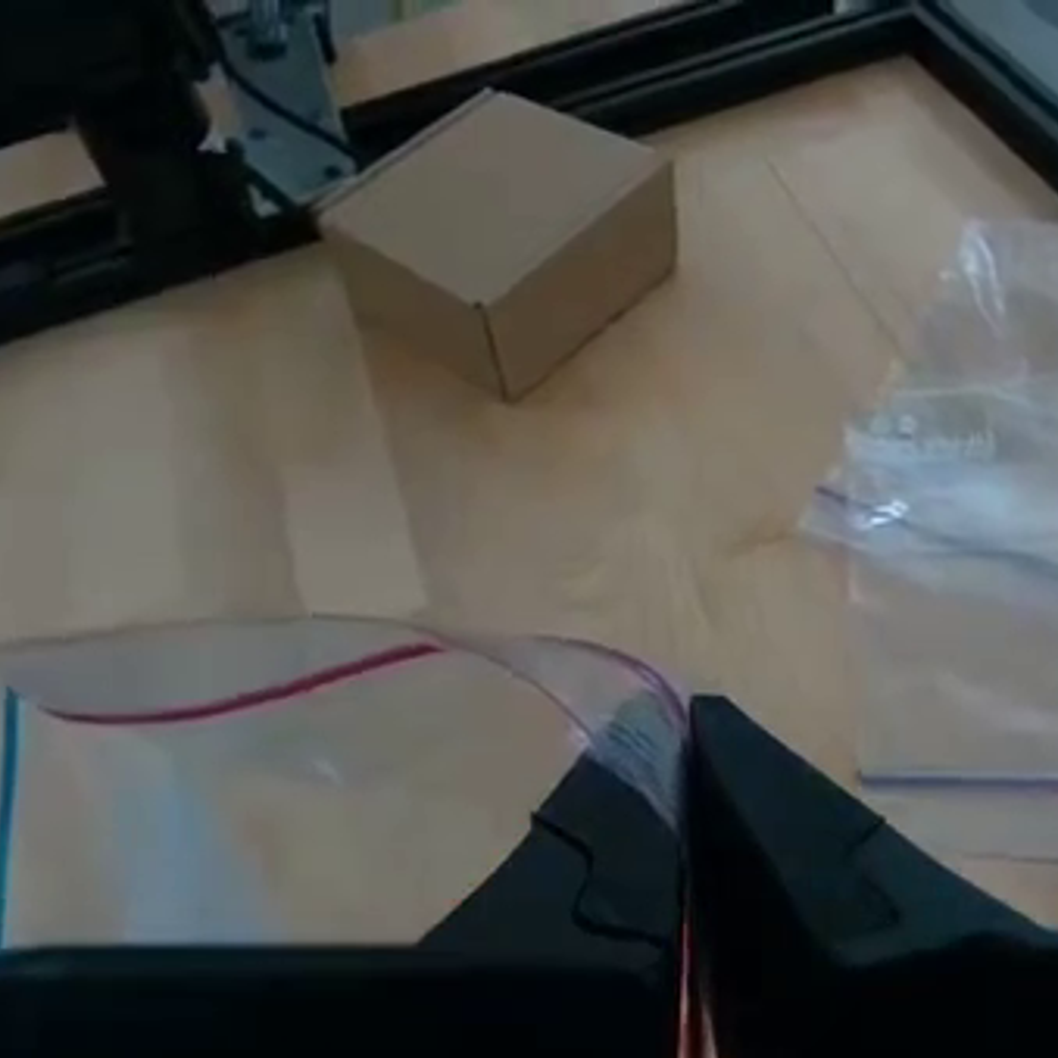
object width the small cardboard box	12 cm
